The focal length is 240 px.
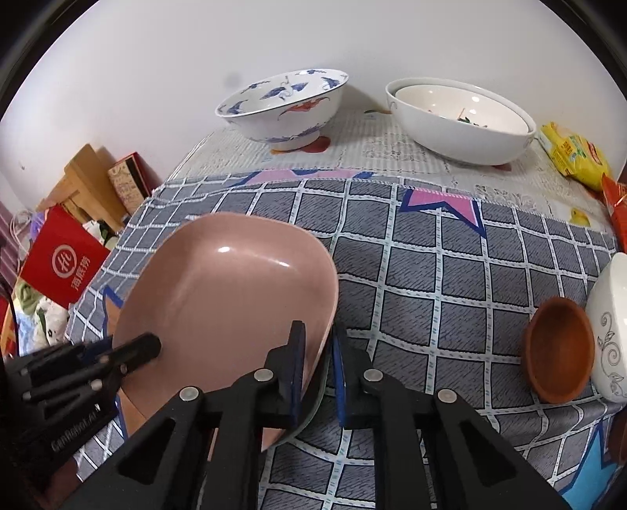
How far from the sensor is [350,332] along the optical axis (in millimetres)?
148

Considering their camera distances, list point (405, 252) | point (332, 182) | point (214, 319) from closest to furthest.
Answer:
point (214, 319) → point (405, 252) → point (332, 182)

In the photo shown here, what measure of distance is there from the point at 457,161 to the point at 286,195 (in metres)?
0.20

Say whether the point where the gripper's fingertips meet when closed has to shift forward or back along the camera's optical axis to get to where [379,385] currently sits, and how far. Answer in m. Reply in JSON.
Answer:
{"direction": "back", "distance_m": 0.057}

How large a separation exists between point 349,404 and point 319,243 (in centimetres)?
9.7

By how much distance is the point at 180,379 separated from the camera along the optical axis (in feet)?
0.42

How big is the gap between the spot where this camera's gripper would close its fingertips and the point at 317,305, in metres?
0.02

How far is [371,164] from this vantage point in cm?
24.8

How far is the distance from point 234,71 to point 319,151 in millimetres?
255

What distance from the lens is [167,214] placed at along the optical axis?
10.42 inches

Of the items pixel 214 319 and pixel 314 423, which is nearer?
pixel 314 423

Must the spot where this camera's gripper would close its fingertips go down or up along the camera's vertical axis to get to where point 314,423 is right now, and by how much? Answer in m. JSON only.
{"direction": "down", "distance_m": 0.052}

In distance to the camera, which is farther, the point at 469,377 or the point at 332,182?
the point at 332,182

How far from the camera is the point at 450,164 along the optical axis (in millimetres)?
232

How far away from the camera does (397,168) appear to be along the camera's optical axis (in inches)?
9.38

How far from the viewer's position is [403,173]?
23.2 cm

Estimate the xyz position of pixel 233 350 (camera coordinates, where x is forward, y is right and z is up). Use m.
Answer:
(0.140, -0.053, -0.053)

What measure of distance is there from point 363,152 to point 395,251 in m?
0.15

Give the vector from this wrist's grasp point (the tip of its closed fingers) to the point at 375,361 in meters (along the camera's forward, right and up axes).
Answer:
(0.003, 0.032, -0.018)

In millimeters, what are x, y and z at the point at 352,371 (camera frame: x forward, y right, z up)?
(81, 12, -38)

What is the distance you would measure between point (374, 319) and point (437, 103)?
1.088 feet

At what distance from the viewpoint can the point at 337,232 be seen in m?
0.20

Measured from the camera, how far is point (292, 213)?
210mm

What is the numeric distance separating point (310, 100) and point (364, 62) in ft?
0.57

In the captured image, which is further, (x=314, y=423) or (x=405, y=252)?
(x=405, y=252)

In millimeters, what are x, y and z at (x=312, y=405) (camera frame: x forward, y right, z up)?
(121, -3, -78)

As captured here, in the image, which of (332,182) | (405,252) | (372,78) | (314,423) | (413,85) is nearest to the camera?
(314,423)
